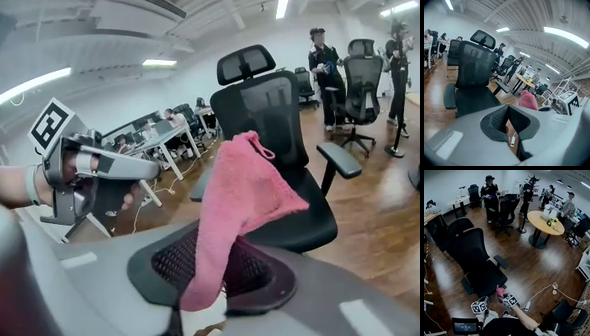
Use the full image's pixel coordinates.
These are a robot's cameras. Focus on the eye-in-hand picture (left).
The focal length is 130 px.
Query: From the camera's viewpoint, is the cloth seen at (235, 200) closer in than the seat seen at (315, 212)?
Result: yes
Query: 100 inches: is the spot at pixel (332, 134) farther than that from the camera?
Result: no
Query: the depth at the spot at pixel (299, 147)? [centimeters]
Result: 55.3
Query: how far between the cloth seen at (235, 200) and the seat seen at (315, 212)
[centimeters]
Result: 49.1
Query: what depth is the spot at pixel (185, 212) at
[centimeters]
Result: 140.1
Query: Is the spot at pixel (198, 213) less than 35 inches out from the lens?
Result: no
